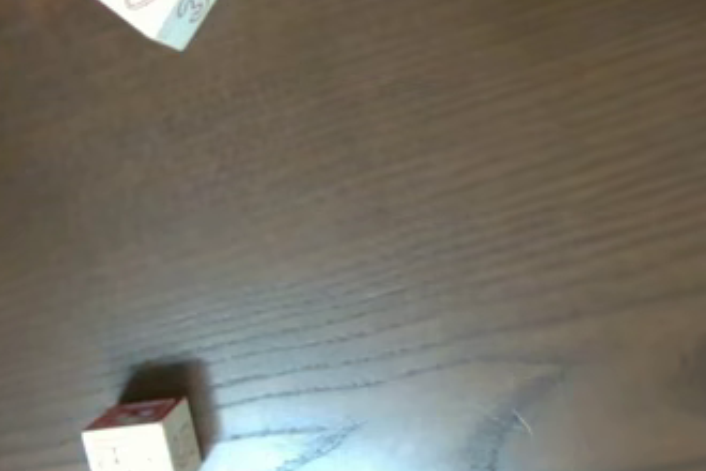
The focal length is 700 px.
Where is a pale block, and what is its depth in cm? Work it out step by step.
Position in the image: (140, 439)
Endpoints: (87, 461), (198, 446)
Span in pixels = √((198 − 87)² + (461 − 446)²) = 112 px
Real span ≈ 3.9 cm
Depth = focal length × real span ÷ span in pixels = 700 × 3.9 ÷ 112 = 24.4 cm
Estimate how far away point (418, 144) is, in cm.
25.2
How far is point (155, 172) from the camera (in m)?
0.26
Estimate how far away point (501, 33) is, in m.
0.24
